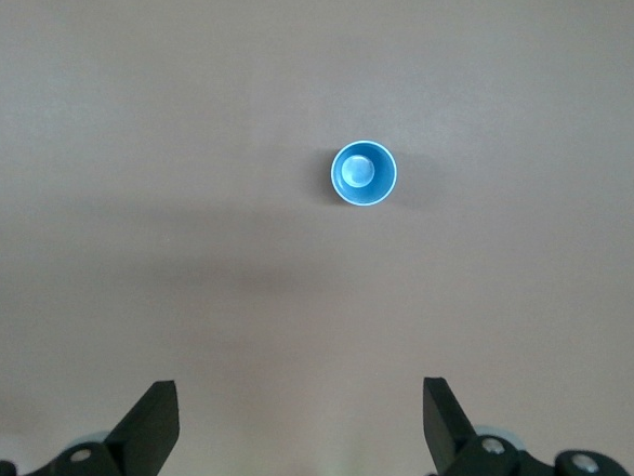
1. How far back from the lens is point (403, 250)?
About 24.6in.
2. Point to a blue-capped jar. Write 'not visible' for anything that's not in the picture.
not visible
